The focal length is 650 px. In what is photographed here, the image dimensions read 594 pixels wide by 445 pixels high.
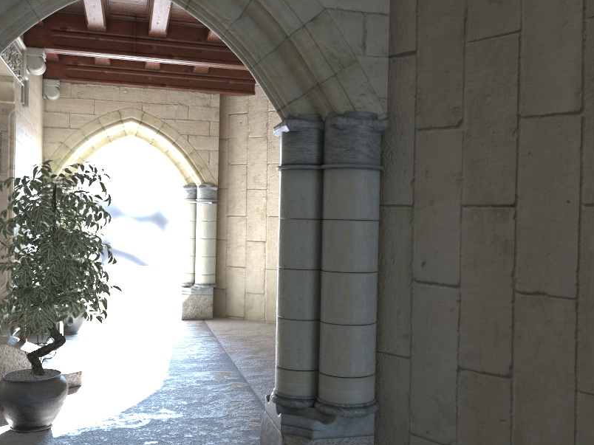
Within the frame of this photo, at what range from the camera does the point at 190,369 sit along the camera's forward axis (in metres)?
5.61

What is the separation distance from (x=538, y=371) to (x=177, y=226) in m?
8.33

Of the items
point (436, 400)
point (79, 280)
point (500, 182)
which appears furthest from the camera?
point (79, 280)

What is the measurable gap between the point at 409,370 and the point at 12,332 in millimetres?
2320

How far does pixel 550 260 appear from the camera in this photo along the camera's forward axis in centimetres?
242

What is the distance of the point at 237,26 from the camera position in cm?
293

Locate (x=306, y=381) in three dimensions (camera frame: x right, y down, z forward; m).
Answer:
(0.04, 0.73, 2.99)

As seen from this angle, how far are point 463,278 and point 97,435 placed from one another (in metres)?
2.41

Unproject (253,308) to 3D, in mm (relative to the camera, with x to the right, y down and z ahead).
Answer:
(-561, 1126, 8510)

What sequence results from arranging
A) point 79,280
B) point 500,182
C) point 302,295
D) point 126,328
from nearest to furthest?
point 500,182, point 302,295, point 79,280, point 126,328

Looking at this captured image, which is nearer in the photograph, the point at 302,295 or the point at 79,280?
the point at 302,295

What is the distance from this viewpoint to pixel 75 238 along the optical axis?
3773mm

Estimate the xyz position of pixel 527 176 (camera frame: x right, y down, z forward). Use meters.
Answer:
(0.89, -0.18, 2.50)

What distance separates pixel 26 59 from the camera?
6467mm

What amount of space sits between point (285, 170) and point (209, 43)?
4297mm

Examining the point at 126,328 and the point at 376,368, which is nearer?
the point at 376,368

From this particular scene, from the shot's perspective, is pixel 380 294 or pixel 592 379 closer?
pixel 592 379

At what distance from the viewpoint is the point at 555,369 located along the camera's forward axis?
7.88ft

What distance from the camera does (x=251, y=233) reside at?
28.0 ft

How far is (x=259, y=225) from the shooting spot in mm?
8478

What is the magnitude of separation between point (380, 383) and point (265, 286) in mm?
5459

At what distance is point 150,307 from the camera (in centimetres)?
964

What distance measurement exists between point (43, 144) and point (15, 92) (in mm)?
2064
